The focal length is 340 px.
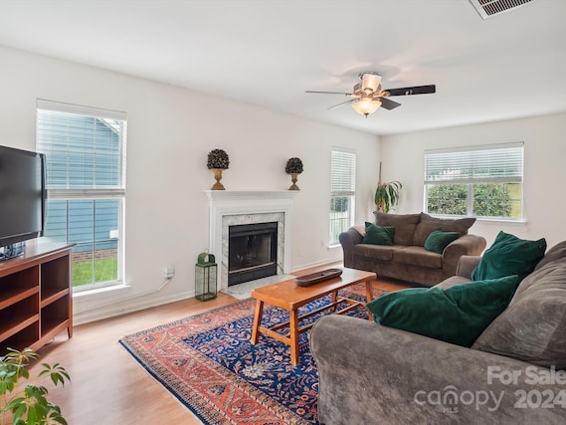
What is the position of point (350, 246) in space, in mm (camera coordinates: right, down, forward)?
(988, 496, 5029)

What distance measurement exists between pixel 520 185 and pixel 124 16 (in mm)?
5829

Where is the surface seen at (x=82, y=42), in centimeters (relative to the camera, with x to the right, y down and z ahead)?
(-159, -134, 263)

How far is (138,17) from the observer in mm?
2278

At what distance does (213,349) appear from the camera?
8.77ft

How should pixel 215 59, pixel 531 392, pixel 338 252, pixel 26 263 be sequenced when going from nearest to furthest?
pixel 531 392 → pixel 26 263 → pixel 215 59 → pixel 338 252

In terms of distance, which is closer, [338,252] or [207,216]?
[207,216]

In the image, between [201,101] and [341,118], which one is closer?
[201,101]

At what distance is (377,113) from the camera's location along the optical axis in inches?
201

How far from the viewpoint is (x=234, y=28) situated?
2.45m

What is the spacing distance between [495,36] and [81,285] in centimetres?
415

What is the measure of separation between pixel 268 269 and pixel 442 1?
146 inches

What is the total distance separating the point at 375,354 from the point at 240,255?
335 cm

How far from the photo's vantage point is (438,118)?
17.7 feet

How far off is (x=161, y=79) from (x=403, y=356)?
339cm

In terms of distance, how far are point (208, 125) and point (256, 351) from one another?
8.74 feet

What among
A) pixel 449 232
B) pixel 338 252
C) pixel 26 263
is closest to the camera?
pixel 26 263

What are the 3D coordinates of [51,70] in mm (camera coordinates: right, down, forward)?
(-2033, -1247, 2912)

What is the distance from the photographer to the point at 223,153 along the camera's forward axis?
13.3 feet

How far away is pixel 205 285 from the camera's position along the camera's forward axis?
3959 mm

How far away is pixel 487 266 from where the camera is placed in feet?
8.58

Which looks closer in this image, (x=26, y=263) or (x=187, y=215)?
(x=26, y=263)

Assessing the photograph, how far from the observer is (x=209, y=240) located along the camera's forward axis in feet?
13.7
